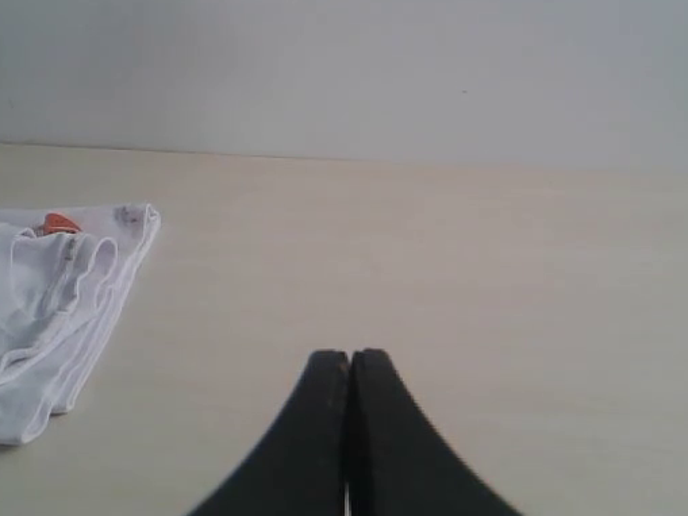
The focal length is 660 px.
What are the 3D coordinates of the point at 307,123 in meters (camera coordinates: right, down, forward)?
(-0.036, -0.134, 0.654)

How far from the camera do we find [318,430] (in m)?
0.09

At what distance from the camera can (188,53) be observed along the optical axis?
0.61 meters

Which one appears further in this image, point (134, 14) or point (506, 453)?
point (134, 14)

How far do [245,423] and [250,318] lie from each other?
0.306 ft

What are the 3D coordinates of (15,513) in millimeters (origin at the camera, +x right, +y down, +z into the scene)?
(-157, 122, 331)

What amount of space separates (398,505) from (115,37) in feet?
2.02

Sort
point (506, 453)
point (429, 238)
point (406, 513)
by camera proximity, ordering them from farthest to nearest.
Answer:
point (429, 238), point (506, 453), point (406, 513)

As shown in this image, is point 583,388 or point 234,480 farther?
point 583,388

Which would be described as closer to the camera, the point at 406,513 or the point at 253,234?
the point at 406,513

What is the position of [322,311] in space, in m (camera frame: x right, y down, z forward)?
(-0.015, 0.037, 0.464)

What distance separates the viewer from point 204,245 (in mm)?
534

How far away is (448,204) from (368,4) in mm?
189

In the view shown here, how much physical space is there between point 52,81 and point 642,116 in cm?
56.0

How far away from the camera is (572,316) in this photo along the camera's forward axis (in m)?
0.47

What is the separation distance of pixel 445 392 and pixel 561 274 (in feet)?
0.54

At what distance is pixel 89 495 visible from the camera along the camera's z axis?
1.115 feet

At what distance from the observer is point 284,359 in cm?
42.2

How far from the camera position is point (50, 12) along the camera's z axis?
59.0 centimetres

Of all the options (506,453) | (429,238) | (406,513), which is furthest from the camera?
(429,238)

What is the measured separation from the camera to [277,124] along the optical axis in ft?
2.15

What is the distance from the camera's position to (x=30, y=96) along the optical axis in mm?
648

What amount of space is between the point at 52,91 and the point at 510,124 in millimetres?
444
